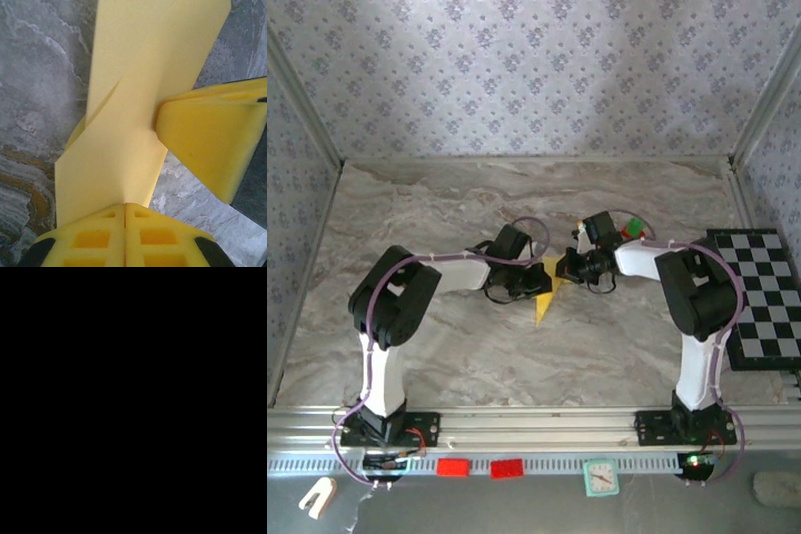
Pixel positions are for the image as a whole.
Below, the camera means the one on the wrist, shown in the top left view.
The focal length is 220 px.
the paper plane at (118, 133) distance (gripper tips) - 0.038 m
